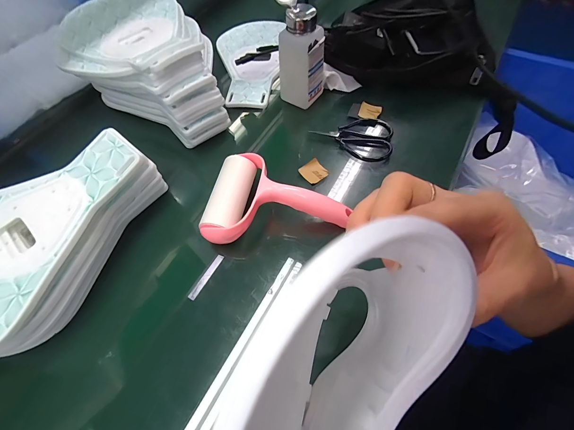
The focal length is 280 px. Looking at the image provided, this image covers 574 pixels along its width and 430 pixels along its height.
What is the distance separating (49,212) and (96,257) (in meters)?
0.065

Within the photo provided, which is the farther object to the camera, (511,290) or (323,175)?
(323,175)

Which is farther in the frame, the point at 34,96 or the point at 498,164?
the point at 498,164

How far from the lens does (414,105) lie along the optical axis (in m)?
0.472

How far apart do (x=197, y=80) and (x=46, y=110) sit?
1.067ft

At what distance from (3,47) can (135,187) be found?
57.4 cm

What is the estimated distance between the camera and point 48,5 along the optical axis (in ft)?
1.982

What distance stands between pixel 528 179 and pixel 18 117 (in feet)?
3.100

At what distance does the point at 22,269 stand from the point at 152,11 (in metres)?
0.395

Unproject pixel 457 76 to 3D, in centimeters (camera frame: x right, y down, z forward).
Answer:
(26.2, -21.4, 43.0)

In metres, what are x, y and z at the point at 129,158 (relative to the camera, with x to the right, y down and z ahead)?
(-0.168, -0.061, 0.297)

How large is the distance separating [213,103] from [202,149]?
0.085m

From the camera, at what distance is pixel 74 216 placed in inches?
11.00

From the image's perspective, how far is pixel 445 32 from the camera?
414 mm

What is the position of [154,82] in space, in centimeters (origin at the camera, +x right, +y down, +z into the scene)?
(-15.5, -15.5, 32.8)

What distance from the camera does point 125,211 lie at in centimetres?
33.3

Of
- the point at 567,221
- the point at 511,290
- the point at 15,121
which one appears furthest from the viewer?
the point at 567,221

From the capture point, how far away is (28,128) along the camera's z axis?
0.474 metres

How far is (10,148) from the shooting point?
472 millimetres

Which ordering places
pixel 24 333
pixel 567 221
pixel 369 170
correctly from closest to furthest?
pixel 24 333 < pixel 369 170 < pixel 567 221

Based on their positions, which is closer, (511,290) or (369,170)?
(511,290)

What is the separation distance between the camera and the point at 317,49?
38.8 cm

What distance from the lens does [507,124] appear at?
46.7cm
